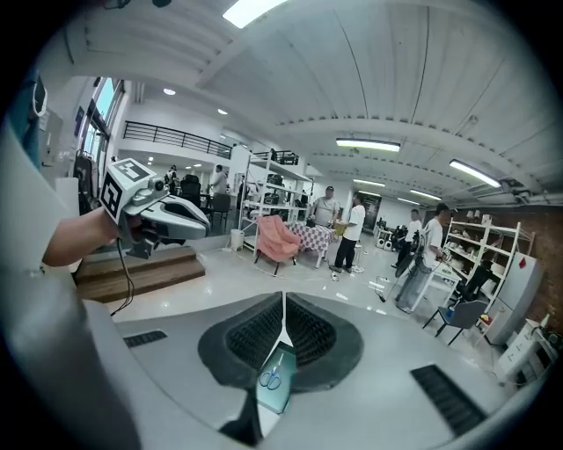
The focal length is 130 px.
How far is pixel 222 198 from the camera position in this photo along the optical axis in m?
3.351

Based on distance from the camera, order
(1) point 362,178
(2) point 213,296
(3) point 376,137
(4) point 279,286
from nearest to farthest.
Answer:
(2) point 213,296, (4) point 279,286, (3) point 376,137, (1) point 362,178

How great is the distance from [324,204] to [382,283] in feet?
8.325

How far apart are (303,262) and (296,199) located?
2.666 meters

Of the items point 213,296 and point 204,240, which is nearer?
point 213,296

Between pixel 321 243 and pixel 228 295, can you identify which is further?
pixel 321 243

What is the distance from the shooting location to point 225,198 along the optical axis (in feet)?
11.266

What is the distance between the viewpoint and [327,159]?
201.22 inches

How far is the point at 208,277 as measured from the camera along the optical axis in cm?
200.8

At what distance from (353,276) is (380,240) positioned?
16.051 ft

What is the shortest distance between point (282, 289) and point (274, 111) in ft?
12.589

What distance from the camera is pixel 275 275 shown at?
248.4cm

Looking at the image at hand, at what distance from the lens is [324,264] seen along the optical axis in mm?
3320

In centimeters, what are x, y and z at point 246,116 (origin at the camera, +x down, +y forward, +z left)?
(-288.9, 276.9, 91.0)

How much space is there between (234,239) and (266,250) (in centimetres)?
109.8

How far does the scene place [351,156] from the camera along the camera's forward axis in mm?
4207

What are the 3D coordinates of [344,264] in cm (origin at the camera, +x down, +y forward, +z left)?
(94.7, 337.9, -167.9)

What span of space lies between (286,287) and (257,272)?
635mm

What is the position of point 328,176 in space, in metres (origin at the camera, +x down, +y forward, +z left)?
(-2.645, 6.222, -2.301)

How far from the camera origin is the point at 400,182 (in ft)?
16.817

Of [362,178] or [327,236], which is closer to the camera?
[327,236]

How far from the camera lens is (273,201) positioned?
3440 mm

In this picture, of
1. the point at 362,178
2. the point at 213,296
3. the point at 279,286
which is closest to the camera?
the point at 213,296
